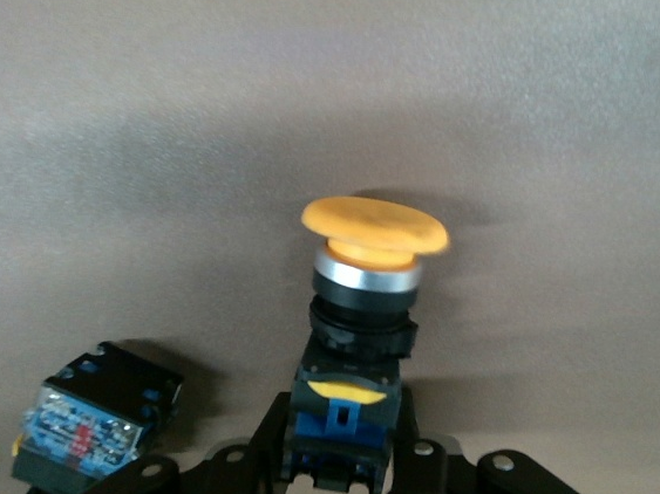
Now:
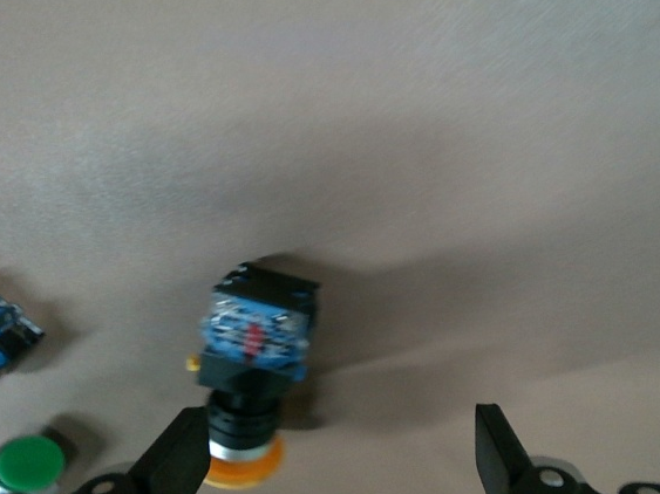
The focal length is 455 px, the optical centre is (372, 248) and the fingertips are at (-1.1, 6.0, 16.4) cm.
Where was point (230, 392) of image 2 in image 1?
[49, 492]
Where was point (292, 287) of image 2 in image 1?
[145, 383]
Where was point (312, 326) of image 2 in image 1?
[158, 430]
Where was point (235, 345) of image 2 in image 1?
[58, 445]
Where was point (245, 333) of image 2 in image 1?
[71, 434]
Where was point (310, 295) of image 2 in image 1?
[162, 394]
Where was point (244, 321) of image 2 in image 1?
[72, 421]
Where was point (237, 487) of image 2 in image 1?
out of view
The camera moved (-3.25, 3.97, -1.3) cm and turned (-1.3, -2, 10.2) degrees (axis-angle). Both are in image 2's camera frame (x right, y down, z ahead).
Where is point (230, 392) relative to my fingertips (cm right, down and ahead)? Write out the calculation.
Same point in image 1: (49, 492)
Lens distortion: small
Corrected for the turn = (49, 492) rotated by (1.3, 2, -10.2) degrees = (121, 524)
Disparity in y = 524 - 392 = 132 px
Pixels from centre = 524 - 248 = 276 px
Depth = (focal length * move down - pixels from centre * move ahead) / disparity = (455 * 3.97 - 276 * (-1.3)) / 132 = (1806.35 - (-358.8)) / 132 = 2165.15 / 132 = 16.4 cm
Right of the camera = (x - centre x) * depth / focal length = (230 - 372) * 16.4 / 455 = -5.1 cm
Down from the camera = (y - centre y) * depth / focal length = (392 - 248) * 16.4 / 455 = 5.2 cm
Offset = (right, down, depth) - fingertips = (-5.1, 5.2, 16.4) - (-1.1, 6.0, 16.4) = (-4.0, -0.8, 0.0) cm
Would closing now pinch that exact spot? maybe
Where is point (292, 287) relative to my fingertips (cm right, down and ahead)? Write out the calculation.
Same point in image 1: (145, 383)
Lens distortion: small
Corrected for the turn = (145, 383) rotated by (1.3, 2, -10.2) degrees = (192, 406)
Disparity in y = 406 - 287 = 119 px
Pixels from centre = 406 - 248 = 158 px
Depth = (focal length * move down - pixels from centre * move ahead) / disparity = (455 * 3.97 - 158 * (-1.3)) / 119 = (1806.35 - (-205.4)) / 119 = 2011.75 / 119 = 16.9 cm
Right of the camera = (x - centre x) * depth / focal length = (292 - 372) * 16.9 / 455 = -3.0 cm
Down from the camera = (y - centre y) * depth / focal length = (287 - 248) * 16.9 / 455 = 1.4 cm
Offset = (right, down, depth) - fingertips = (-3.0, 1.4, 16.9) - (-1.1, 6.0, 16.4) = (-1.9, -4.6, 0.5) cm
Would closing now pinch that exact spot? no
